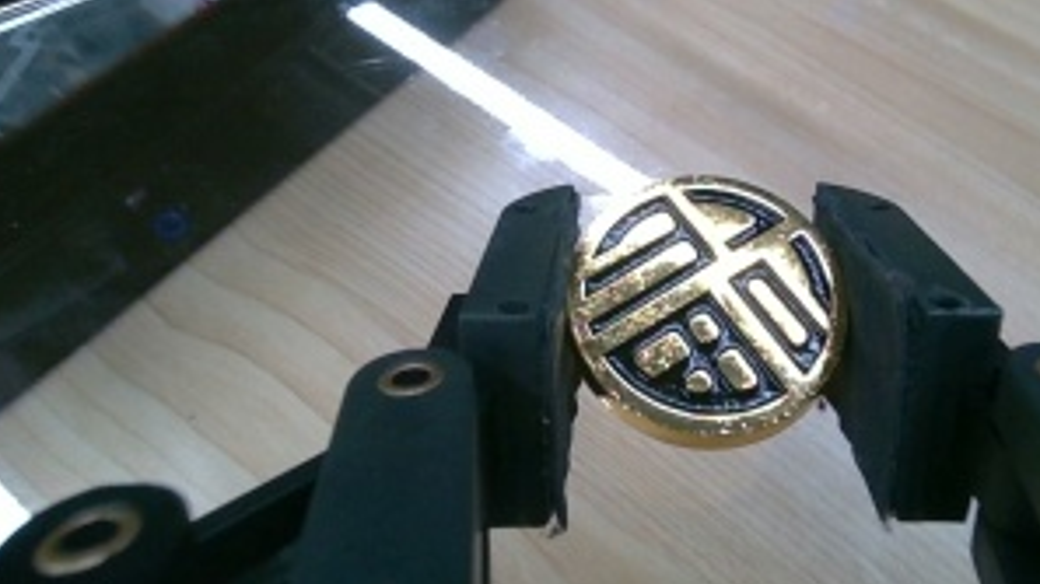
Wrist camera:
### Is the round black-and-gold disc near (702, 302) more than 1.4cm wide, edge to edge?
Yes

